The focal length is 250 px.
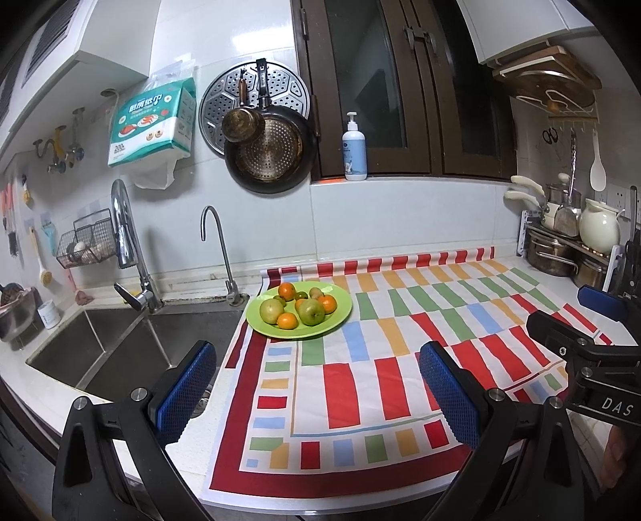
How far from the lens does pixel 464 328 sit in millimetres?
394

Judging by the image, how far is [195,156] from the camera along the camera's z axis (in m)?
0.551

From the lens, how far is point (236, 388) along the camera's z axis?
327mm

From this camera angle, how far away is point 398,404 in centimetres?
27.5

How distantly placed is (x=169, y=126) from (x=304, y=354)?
1.862 ft

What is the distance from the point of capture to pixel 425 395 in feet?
0.920

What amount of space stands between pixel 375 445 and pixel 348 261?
0.488 m

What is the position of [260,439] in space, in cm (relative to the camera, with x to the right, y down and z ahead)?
(-6.9, 20.4, 24.5)

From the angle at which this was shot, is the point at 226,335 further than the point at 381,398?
Yes

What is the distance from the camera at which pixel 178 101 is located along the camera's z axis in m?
0.408

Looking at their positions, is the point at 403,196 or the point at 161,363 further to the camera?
the point at 403,196

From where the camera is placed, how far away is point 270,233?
25.48 inches

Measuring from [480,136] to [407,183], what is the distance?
14.78 inches

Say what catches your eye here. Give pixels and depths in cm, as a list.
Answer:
- green plate (341, 308): 49.3 cm
- steel sink (120, 352): 42.9 cm

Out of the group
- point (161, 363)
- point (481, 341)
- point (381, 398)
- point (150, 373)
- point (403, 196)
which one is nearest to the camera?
point (381, 398)

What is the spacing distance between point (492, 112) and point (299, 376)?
98.7 cm

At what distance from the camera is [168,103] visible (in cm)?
40.4

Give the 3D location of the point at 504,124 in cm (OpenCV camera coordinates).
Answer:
(67.3, -53.0, 56.9)
